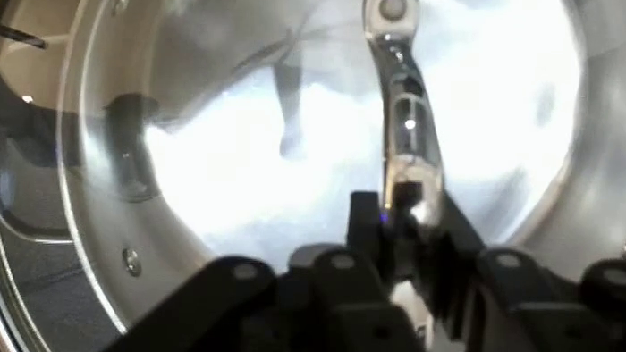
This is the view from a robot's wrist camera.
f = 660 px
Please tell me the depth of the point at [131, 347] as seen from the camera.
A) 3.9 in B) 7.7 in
A) 3.9 in

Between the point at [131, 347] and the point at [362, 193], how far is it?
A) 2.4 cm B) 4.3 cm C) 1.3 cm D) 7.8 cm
D) 7.8 cm

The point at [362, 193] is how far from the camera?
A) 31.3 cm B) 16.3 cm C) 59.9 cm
B) 16.3 cm

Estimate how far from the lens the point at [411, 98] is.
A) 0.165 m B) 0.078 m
A) 0.165 m

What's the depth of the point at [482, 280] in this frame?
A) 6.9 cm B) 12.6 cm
B) 12.6 cm

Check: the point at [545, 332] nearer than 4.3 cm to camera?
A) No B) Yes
A) No

